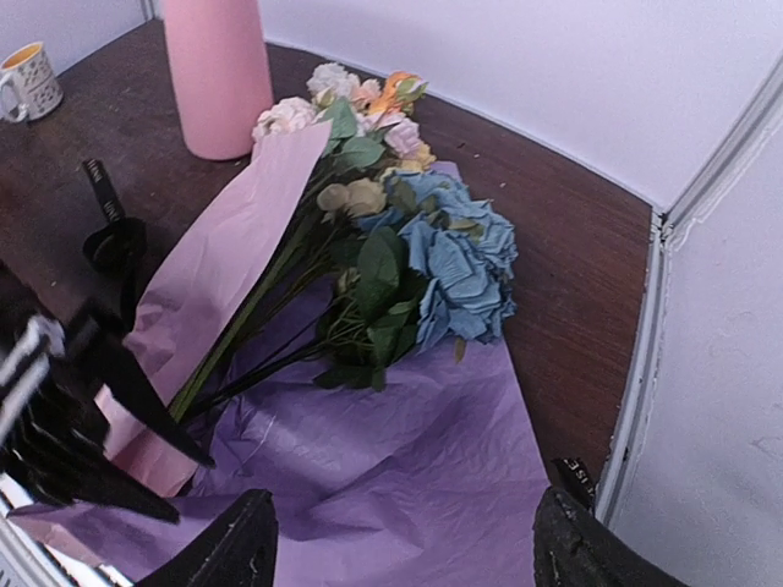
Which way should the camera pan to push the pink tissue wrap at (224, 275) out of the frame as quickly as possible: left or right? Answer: right
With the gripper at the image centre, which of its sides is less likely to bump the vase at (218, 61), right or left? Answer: right
